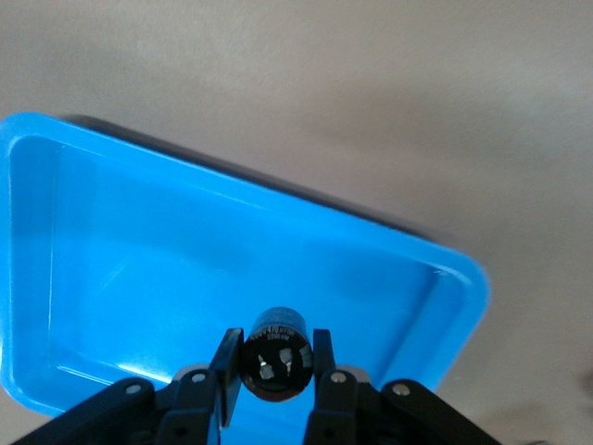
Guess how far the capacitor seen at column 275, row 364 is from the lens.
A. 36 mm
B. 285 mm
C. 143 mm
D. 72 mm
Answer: C.
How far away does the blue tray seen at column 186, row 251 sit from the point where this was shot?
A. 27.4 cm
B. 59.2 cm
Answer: A.
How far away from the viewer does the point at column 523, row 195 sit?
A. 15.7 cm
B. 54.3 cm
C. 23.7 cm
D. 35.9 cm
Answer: C.
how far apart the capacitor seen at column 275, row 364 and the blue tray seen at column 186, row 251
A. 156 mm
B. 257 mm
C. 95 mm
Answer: A.
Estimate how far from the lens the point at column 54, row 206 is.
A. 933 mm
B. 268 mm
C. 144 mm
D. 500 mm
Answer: B.
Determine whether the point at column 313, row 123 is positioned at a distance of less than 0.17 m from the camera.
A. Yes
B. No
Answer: B.
